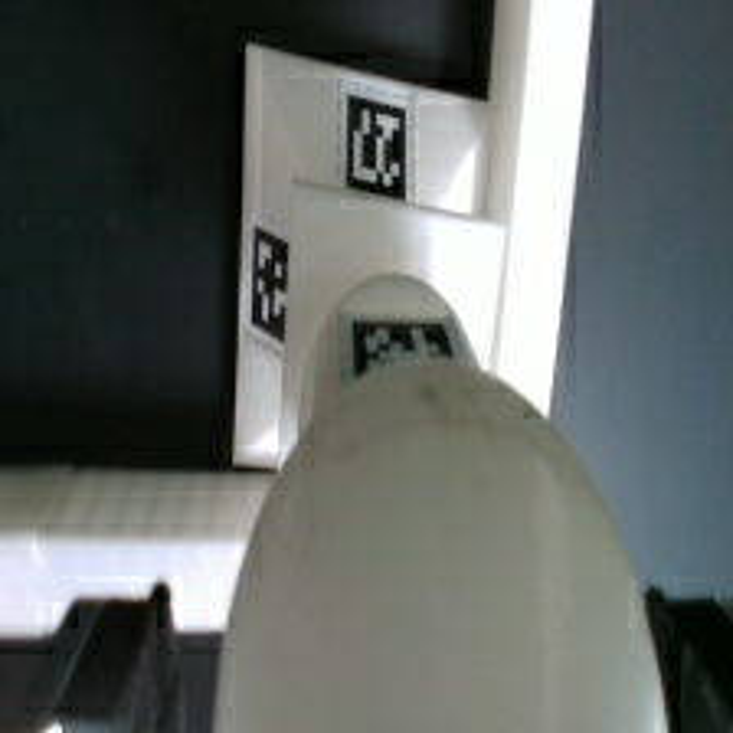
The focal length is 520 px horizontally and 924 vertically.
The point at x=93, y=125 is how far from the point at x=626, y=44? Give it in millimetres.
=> around 193 millimetres
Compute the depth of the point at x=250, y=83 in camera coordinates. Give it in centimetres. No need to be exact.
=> around 17 centimetres
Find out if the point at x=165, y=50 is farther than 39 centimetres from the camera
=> no
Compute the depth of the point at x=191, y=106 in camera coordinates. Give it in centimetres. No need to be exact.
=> around 18 centimetres
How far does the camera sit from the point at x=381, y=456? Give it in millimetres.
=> around 65 millimetres
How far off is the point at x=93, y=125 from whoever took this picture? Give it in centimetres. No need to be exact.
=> around 17 centimetres
